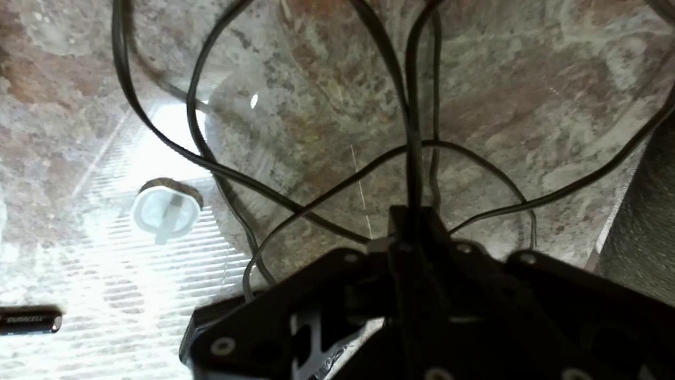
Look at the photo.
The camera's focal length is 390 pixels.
Is the gap between the camera and the battery at (30, 320) smaller than 0.17 m?
no
The surface at (23, 312) and the surface at (233, 196): which is further from the camera?
the surface at (23, 312)
Could you tell me how far apart the surface at (49, 203) and the battery at (30, 320) really are?
about 0.106 m
Depth to the surface at (166, 332), please.
about 0.304 m
How far is the surface at (611, 50) from where the picture was taken?
about 0.195 m
How far is the surface at (630, 177) from where the picture was taken?
about 0.253 m
how far the surface at (233, 196) from the surface at (23, 312)
about 0.182 m
Say the depth of the surface at (604, 166).
about 0.242 m
